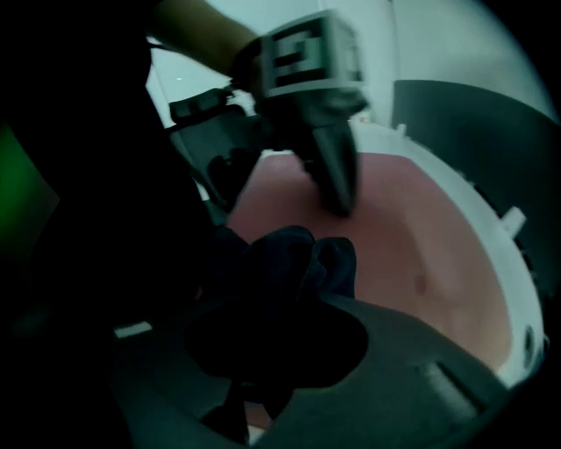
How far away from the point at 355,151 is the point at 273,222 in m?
0.137

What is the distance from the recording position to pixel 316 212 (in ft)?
0.540

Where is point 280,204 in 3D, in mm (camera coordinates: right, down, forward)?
(1, -24, 184)

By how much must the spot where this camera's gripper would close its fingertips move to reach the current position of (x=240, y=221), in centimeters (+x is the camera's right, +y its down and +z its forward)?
(-4.7, -5.4, 6.9)

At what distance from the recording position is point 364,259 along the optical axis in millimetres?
114

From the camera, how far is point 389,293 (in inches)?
3.45

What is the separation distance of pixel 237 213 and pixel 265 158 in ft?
0.623

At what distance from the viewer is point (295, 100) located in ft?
0.250

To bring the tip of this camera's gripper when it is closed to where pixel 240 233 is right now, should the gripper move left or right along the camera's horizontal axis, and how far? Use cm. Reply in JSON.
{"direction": "left", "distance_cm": 4.3}

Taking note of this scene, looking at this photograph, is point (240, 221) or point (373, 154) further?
point (373, 154)

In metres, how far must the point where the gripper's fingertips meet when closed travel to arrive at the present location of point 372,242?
0.110

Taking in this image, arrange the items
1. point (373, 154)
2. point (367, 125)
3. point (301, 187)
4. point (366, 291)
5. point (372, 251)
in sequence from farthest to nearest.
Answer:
point (367, 125) > point (373, 154) > point (301, 187) > point (372, 251) > point (366, 291)

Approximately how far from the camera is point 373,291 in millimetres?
92

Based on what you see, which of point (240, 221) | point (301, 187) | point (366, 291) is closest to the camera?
point (366, 291)

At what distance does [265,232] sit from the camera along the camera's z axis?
6.14 inches

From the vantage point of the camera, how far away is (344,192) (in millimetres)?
133

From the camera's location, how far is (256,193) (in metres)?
0.212

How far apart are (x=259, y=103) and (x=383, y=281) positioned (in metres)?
0.195

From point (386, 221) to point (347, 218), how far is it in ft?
0.164

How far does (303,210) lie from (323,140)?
89mm

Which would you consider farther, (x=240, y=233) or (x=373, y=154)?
(x=373, y=154)

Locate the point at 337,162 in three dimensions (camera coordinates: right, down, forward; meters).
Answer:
(0.054, -0.057, 0.116)

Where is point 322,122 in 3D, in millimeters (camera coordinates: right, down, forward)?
(33, -80, 89)

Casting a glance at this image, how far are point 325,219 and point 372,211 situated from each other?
0.213 ft

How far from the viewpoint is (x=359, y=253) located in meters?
0.119

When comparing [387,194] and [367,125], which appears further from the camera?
[367,125]
